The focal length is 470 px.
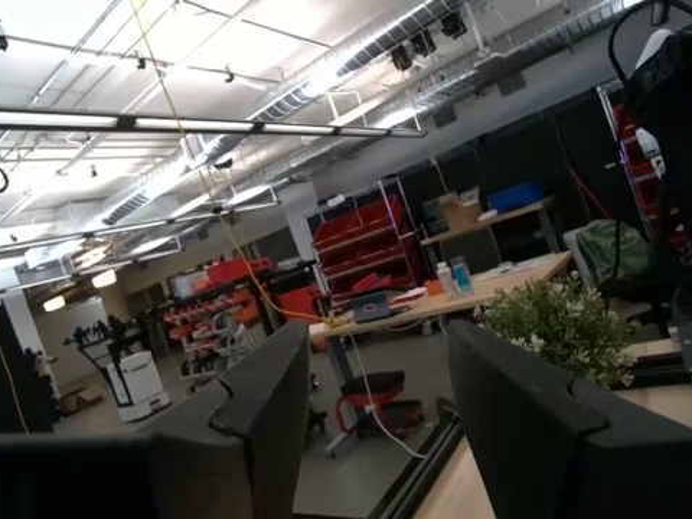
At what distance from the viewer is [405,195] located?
534.0cm

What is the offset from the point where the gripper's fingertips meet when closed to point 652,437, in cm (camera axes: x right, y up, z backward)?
(2.9, -0.2, 5.2)

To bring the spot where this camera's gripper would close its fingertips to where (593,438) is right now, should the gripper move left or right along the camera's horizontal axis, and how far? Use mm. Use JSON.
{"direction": "right", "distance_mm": 22}

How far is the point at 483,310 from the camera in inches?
23.86

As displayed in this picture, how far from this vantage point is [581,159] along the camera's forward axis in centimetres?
462.9

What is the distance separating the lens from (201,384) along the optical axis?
3627 mm

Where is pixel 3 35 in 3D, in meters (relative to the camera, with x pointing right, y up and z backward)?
(-2.057, 1.346, -2.751)

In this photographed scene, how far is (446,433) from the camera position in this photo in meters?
0.727

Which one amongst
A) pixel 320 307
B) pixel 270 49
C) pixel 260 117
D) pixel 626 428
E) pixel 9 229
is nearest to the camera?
pixel 626 428

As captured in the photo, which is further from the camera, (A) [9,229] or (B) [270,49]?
(A) [9,229]

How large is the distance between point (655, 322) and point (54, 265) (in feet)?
18.412

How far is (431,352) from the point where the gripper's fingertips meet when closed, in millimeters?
4688

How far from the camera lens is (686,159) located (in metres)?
0.586

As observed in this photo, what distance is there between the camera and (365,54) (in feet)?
13.452

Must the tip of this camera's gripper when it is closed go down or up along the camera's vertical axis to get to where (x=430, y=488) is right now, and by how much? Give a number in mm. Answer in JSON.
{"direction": "down", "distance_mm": 280}

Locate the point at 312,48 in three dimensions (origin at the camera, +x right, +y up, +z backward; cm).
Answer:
(-30.4, 187.0, -413.2)

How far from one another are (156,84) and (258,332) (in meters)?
2.220

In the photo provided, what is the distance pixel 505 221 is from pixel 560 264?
248.8 centimetres

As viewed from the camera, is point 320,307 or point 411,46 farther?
point 411,46

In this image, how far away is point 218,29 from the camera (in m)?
3.436

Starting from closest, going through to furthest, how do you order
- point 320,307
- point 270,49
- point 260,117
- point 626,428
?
point 626,428, point 320,307, point 270,49, point 260,117

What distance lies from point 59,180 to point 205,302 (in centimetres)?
251.0

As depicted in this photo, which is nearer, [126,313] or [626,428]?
[626,428]

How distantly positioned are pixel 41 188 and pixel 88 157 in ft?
2.068

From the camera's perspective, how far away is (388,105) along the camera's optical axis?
526.9 cm

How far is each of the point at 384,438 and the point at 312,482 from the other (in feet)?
1.929

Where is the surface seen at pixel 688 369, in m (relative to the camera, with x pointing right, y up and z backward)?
(0.479, -0.154, -0.653)
